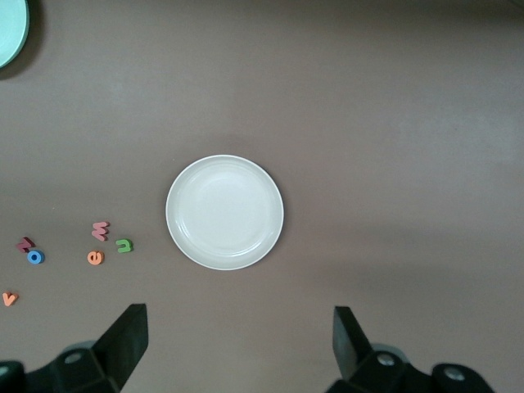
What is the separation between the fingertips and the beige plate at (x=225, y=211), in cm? 39.5
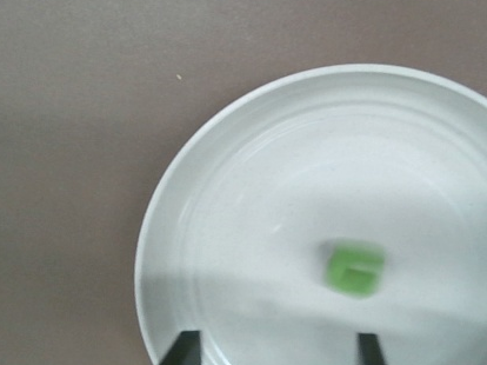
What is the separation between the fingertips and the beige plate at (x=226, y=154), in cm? 8.9
